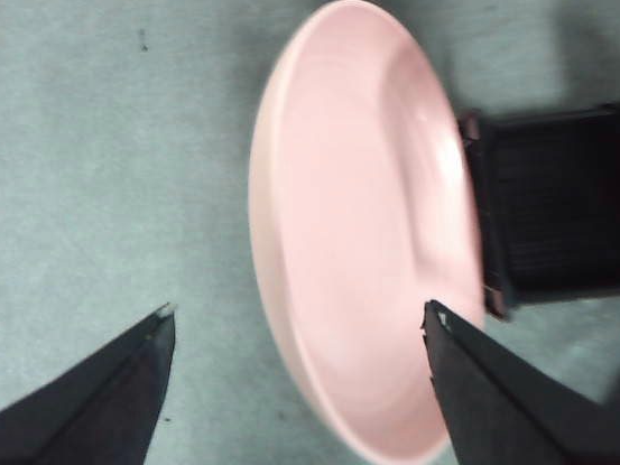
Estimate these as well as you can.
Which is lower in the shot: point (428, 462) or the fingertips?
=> point (428, 462)
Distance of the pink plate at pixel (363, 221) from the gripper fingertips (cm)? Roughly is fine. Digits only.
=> 14
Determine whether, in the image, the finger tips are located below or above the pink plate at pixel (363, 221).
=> below
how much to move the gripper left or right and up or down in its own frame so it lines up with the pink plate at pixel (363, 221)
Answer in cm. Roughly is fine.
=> right: 3, then down: 3
